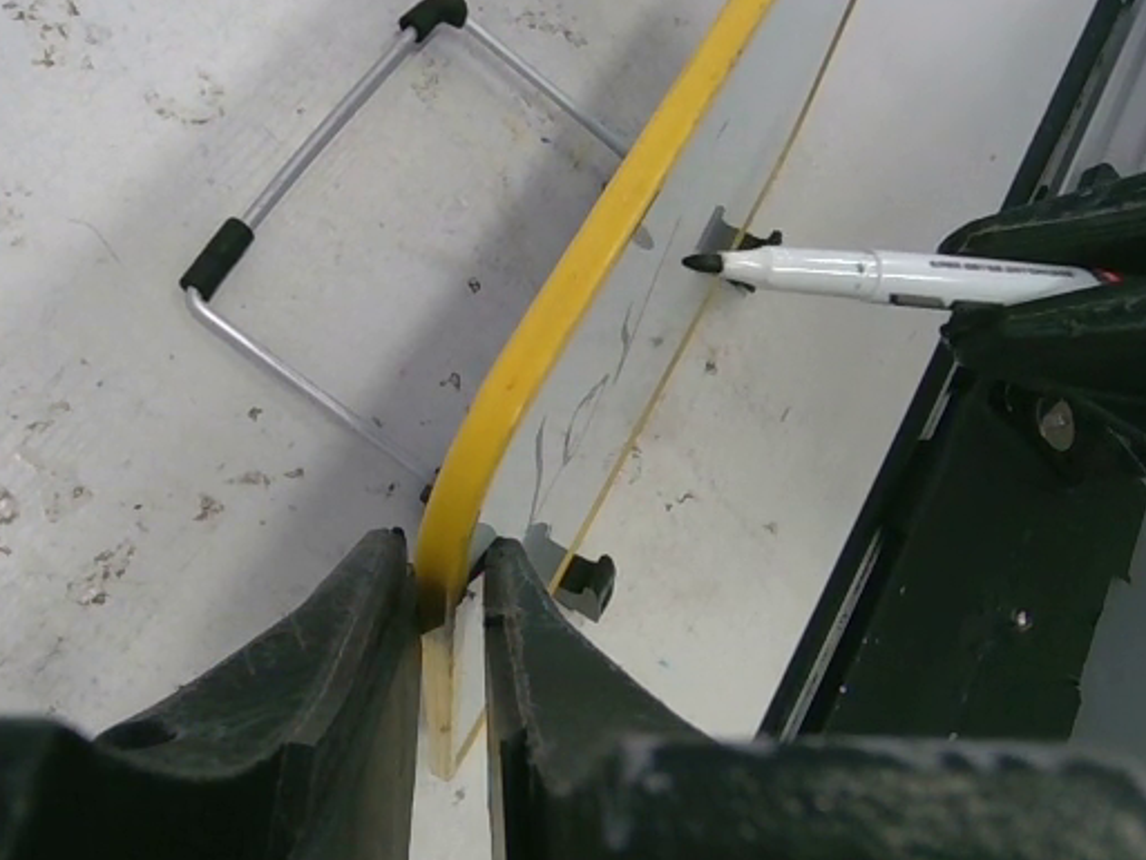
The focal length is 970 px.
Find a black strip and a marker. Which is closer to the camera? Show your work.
Black strip: pixel (224, 249), depth ≈ 29.8 cm
Marker: pixel (901, 278), depth ≈ 17.6 cm
Depths: 17.6 < 29.8
Closer: marker
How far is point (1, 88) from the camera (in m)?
0.281
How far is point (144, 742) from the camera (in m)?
0.071
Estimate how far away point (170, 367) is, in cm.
28.9
